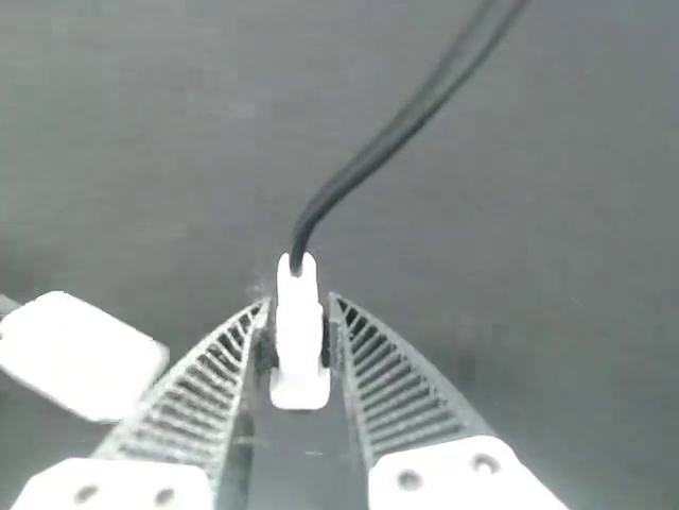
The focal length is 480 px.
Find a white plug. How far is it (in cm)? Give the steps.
Location: (300, 379)
Endpoints: (300, 275), (300, 409)
Apparent size = 409 - 275 = 134 px
Actual size ≈ 3.6 cm
Distance = focal length × actual size / apparent size = 480 × 3.6 / 134 = 12.9 cm
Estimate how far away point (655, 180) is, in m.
0.231
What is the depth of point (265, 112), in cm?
22.9
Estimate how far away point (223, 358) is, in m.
0.105
